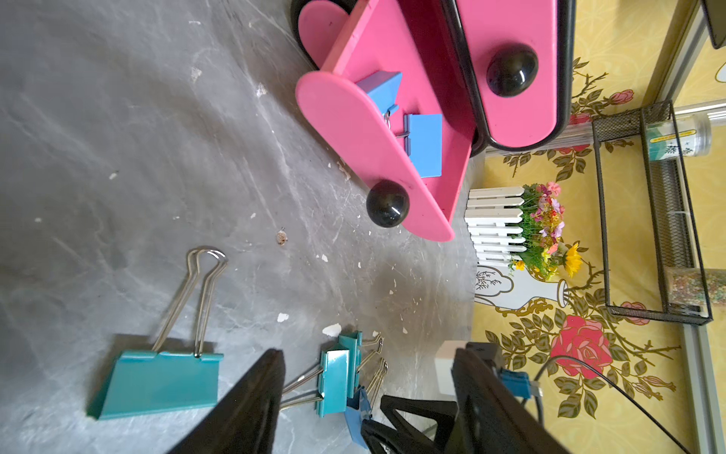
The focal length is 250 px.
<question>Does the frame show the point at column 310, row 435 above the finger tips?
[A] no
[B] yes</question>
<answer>A</answer>
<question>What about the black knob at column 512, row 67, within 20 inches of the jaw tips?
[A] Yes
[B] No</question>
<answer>A</answer>
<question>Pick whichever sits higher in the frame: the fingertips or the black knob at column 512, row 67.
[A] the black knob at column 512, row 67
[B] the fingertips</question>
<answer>A</answer>
